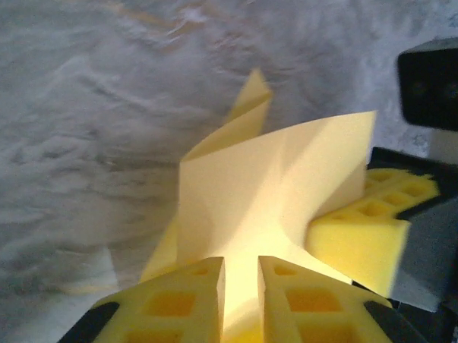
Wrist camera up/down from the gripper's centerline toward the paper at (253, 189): up
